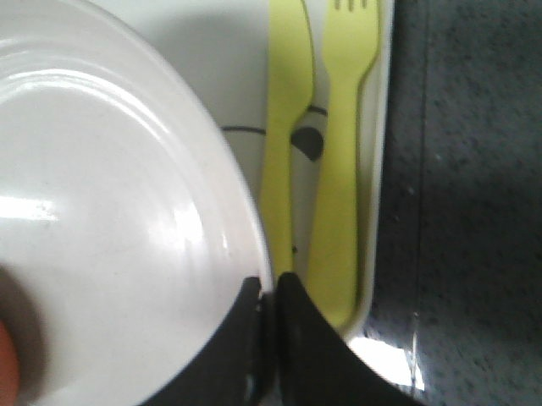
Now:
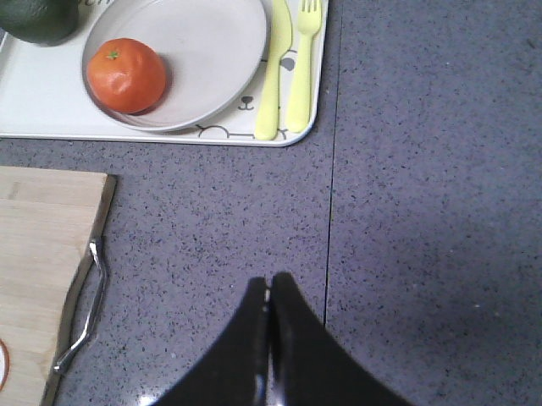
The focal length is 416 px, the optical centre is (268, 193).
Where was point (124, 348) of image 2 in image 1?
out of view
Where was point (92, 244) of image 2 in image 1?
out of view
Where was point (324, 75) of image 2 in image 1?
[388, 172]
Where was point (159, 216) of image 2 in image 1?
out of view
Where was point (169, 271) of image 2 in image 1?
out of view
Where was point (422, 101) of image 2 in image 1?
out of view
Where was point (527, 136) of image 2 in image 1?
out of view
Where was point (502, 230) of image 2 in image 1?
out of view
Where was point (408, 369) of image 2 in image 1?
out of view
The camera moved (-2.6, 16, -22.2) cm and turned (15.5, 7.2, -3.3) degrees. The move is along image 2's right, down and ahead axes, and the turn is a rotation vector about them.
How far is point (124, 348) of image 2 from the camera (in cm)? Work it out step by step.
Match in image 1: out of view, so can't triangulate
Estimated depth ≈ 35.4 cm
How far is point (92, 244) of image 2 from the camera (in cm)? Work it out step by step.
Match in image 1: out of view, so can't triangulate
Estimated depth ≈ 37.9 cm
